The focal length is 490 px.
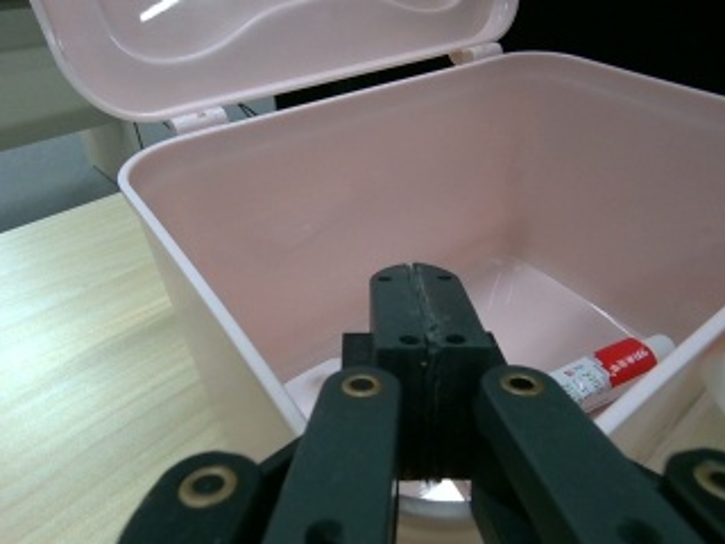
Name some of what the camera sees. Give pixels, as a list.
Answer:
- red label (608, 370)

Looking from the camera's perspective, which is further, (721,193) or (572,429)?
(721,193)

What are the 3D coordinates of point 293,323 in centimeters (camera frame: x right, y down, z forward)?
(-3.5, 2.6, 25.0)

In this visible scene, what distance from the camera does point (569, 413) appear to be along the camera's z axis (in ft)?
0.211

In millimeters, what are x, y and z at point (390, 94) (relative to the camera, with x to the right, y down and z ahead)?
(13, -81, 223)

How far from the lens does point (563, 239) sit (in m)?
0.283

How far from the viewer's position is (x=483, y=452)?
7.4cm

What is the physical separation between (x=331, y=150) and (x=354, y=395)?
16.6 centimetres

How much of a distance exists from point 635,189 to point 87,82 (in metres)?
0.247

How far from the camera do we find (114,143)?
1.590m

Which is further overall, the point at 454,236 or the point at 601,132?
the point at 454,236

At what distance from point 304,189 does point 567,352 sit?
0.160 metres

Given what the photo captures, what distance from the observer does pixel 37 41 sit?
3.998 ft

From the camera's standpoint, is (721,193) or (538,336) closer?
(721,193)

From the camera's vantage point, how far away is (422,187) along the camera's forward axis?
264 mm

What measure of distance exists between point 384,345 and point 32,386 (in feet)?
0.799

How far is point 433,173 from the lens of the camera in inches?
10.40

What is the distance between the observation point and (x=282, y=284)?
9.33 inches
